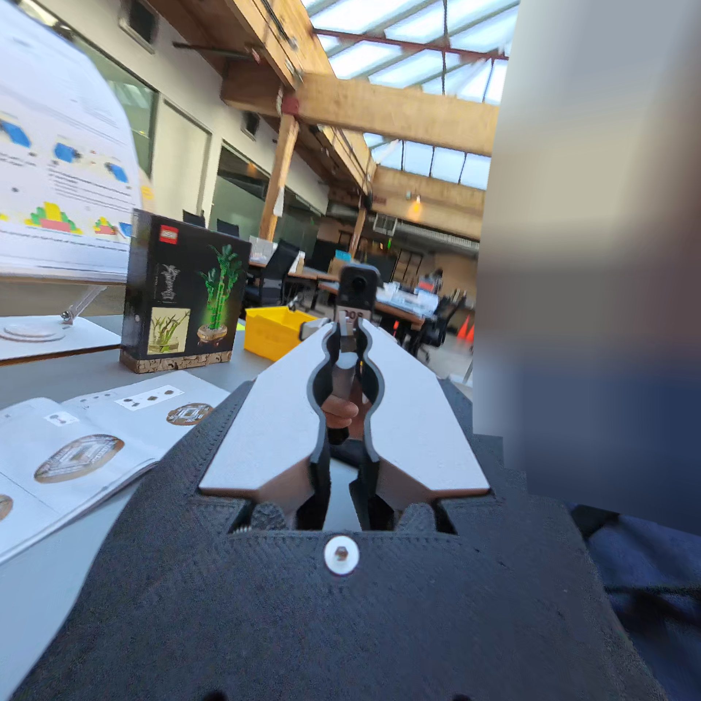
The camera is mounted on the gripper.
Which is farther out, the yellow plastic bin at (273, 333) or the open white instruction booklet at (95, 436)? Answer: yellow plastic bin
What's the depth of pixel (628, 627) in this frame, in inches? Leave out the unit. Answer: 5.7
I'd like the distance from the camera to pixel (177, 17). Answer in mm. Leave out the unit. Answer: 3705
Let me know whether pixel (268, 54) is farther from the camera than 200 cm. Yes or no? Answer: Yes
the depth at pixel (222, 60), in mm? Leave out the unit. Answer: 4412
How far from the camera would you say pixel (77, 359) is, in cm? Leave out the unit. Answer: 48.7
